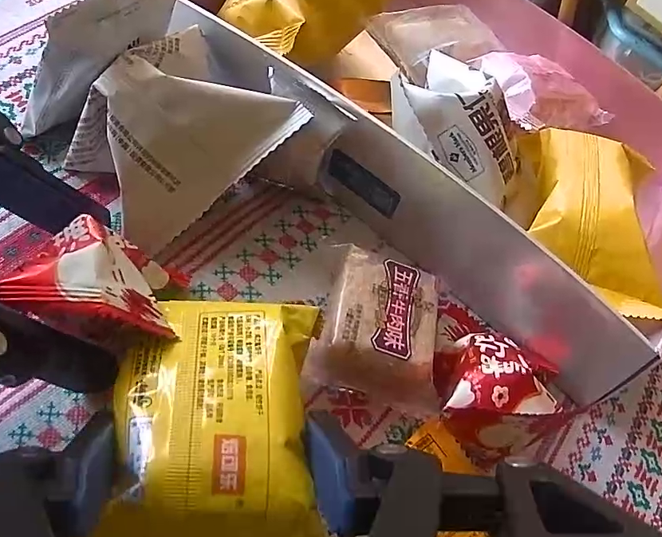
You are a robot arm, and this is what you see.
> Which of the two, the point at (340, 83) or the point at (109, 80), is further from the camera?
point at (340, 83)
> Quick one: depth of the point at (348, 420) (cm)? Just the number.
19.0
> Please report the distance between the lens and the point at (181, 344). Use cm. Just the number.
14.3
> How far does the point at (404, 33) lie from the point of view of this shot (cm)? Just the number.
28.0
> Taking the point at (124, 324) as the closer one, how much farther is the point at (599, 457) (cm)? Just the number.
6.5
